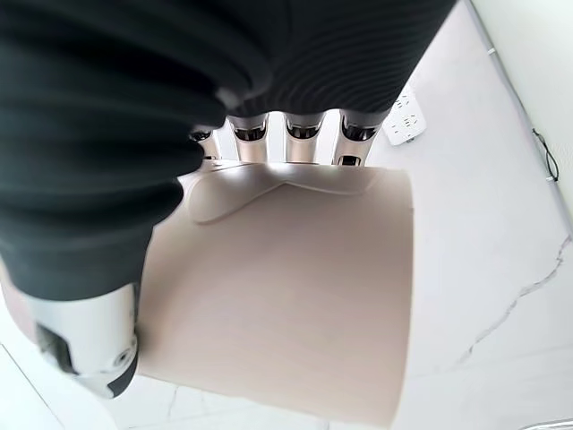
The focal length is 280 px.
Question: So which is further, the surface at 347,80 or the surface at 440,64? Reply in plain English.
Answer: The surface at 440,64, it's more distant.

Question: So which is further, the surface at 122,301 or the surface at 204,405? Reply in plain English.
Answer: The surface at 204,405, it's more distant.

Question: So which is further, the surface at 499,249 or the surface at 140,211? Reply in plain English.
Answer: The surface at 499,249, it's more distant.

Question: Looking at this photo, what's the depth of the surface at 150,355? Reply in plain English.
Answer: About 100mm from the camera.

